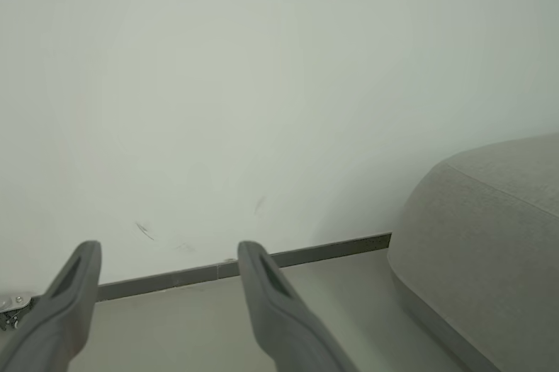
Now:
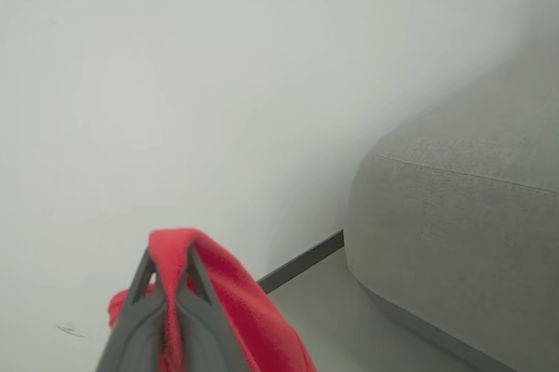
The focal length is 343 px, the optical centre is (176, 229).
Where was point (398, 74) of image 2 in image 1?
[499, 108]
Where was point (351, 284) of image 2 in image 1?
[383, 279]
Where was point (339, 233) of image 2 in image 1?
[387, 235]
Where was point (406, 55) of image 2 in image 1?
[513, 93]
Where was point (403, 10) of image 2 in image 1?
[525, 51]
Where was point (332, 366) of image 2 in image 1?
[343, 330]
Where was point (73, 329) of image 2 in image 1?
[146, 231]
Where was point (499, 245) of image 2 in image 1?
[516, 256]
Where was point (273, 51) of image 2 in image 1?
[391, 53]
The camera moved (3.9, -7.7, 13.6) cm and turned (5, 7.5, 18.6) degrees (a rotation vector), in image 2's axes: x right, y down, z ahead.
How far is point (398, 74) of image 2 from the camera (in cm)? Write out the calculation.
In image 1: (499, 108)
Lens distortion: too large to triangulate
Depth by eye ≈ 71.9 cm
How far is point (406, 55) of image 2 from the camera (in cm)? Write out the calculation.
In image 1: (513, 93)
Lens distortion: too large to triangulate
Depth by eye ≈ 70.7 cm
